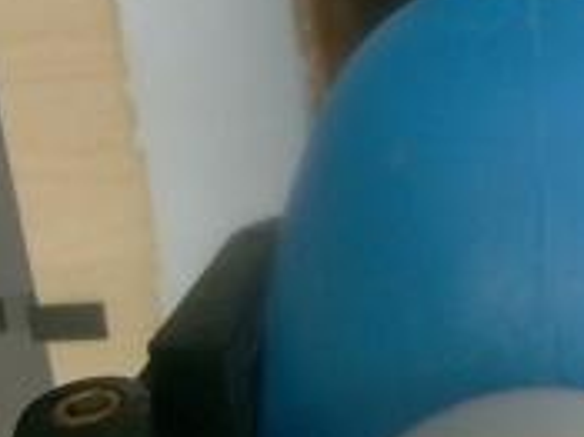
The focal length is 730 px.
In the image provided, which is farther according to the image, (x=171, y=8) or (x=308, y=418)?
(x=171, y=8)

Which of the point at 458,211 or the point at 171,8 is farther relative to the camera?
the point at 171,8

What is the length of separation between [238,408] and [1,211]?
3.916 feet

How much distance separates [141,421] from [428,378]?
1.05 inches

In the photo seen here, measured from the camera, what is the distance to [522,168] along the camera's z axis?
7.0 cm

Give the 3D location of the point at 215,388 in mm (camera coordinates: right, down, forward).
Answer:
(-7, 17, 75)

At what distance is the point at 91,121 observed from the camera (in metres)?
0.410

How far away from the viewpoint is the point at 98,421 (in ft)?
0.233

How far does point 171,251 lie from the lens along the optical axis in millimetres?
401

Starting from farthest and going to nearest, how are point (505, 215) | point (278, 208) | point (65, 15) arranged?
point (65, 15)
point (278, 208)
point (505, 215)

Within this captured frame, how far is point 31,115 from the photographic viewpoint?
1.383 ft

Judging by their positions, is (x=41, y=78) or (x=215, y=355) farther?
(x=41, y=78)

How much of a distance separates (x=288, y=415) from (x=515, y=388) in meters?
0.024

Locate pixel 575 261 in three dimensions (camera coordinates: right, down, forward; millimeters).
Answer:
(27, 4, 66)

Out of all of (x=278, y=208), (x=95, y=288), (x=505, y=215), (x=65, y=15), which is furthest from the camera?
(x=95, y=288)

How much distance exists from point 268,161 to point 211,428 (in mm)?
301

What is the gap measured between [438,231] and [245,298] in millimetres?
25

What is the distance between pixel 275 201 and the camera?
0.376 metres

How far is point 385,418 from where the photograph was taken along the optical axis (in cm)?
6.8

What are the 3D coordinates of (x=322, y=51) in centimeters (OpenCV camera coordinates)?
(0.9, -4.6, 20.0)

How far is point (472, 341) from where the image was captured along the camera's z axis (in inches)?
2.58

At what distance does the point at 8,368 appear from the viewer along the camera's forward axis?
1231mm

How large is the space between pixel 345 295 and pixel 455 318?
0.012 m
